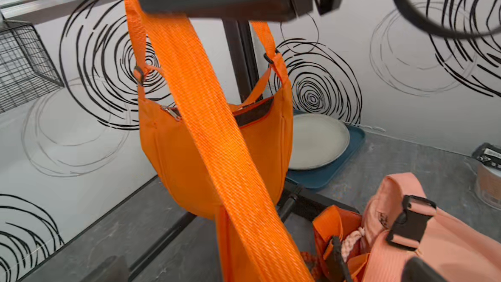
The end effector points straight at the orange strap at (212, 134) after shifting 28mm to the left and 6mm up.
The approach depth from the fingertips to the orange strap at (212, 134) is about 68mm.
